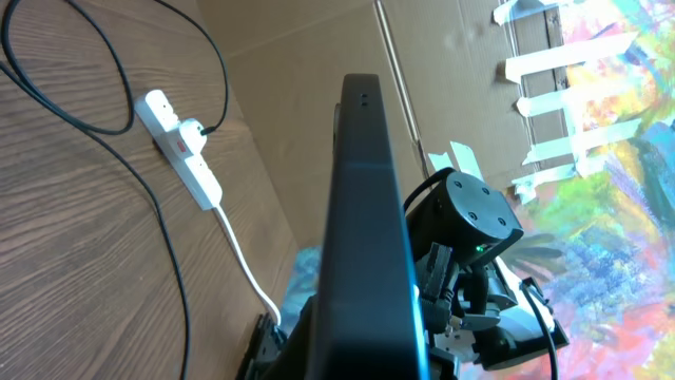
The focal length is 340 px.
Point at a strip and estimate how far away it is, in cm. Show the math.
Position in the image: (594, 49)
Edges: (505, 72), (633, 40)
Span in pixels = √((633 − 505)² + (72 − 40)²) = 132 px
True span ≈ 32.8 cm
Depth = focal length × true span / span in pixels = 340 × 32.8 / 132 = 84.5 cm
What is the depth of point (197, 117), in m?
0.681
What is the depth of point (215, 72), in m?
0.859
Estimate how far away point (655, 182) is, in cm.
99.8
